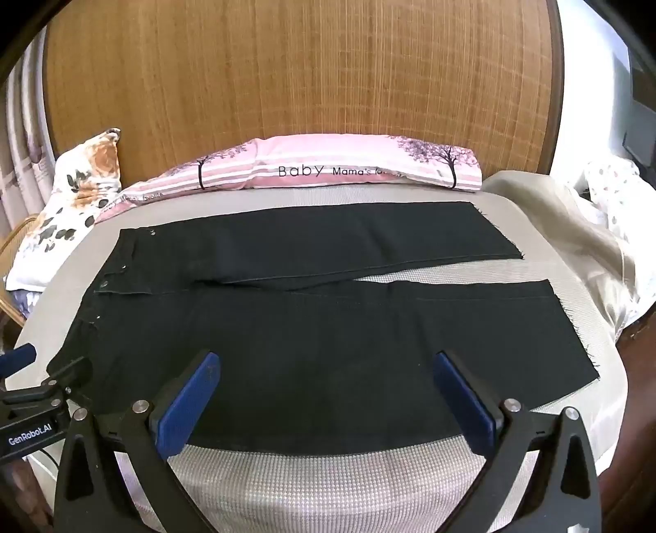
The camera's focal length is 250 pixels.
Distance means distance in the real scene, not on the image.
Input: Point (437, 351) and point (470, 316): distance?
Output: 7.3 cm
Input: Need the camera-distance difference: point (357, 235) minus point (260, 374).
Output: 16.0 cm
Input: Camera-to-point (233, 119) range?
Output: 56.2 cm
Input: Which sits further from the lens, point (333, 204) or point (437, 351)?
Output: Point (333, 204)
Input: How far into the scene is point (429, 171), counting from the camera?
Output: 49.4 cm
